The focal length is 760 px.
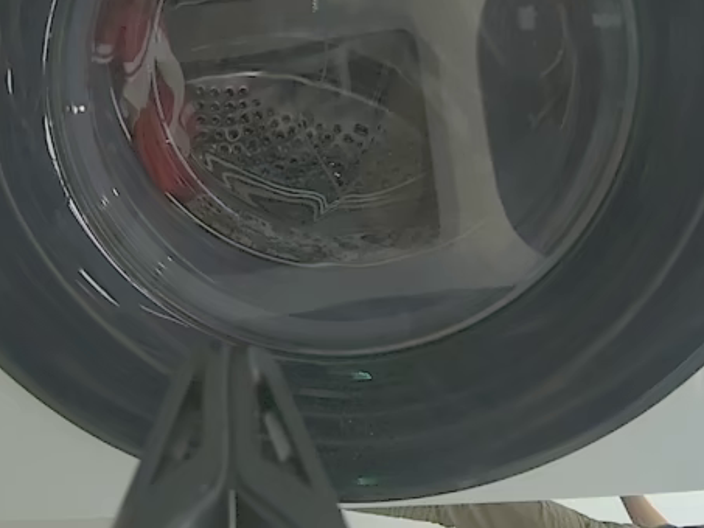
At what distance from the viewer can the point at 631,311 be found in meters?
0.433

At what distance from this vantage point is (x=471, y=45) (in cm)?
42.8

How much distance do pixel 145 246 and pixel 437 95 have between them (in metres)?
0.191

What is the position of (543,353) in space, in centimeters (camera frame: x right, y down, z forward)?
(10.6, 5.1, 45.2)

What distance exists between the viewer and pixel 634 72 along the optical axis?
40.7 centimetres

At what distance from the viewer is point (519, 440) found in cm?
46.6

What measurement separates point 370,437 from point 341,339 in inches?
2.47

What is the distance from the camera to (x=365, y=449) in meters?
0.473

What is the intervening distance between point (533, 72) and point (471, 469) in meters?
0.231

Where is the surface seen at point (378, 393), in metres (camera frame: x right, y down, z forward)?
(0.015, 0.080, 0.474)

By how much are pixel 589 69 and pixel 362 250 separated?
0.539 feet

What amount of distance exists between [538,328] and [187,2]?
271 mm

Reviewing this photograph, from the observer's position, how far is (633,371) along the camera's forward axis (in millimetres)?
440

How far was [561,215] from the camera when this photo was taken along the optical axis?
1.447 ft

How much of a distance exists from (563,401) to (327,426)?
5.32 inches

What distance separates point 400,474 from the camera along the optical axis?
1.559 feet

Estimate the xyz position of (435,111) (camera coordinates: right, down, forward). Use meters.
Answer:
(0.046, -0.087, 0.448)

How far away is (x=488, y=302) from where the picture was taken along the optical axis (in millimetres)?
469
